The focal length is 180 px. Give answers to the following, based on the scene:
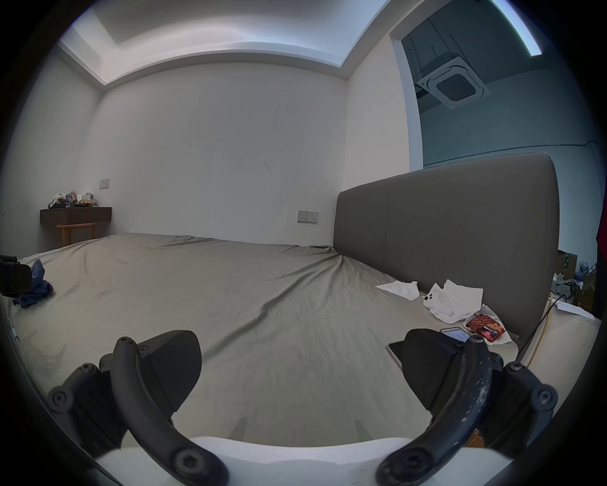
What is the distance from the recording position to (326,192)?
5.058ft

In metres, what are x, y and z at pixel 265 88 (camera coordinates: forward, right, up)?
(1.275, -0.365, 1.481)

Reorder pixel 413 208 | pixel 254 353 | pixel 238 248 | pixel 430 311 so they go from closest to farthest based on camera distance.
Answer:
pixel 254 353 < pixel 430 311 < pixel 413 208 < pixel 238 248

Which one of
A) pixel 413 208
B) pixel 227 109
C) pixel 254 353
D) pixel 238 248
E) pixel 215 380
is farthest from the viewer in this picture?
pixel 227 109

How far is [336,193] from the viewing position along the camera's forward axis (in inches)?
61.51

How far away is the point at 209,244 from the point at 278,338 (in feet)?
3.396

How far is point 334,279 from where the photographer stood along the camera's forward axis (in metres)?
0.703

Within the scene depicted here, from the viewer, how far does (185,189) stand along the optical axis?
1.270 meters

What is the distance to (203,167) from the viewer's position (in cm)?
128.1

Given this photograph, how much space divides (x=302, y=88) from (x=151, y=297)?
199.2 cm

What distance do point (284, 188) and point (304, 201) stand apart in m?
0.208

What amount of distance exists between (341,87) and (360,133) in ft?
2.643

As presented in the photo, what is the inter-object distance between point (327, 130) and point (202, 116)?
3.870 feet

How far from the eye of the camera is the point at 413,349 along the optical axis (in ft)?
0.238

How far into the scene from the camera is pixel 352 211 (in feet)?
4.045

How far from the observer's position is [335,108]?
144.5 cm

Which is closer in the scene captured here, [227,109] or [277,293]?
[277,293]

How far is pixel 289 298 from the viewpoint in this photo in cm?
49.7

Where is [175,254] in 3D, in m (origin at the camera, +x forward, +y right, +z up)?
(0.770, -0.657, -0.056)

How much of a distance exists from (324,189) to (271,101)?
998 mm

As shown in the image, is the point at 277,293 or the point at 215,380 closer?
the point at 215,380

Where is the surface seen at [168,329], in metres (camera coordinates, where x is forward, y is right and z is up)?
(0.258, -0.263, -0.166)
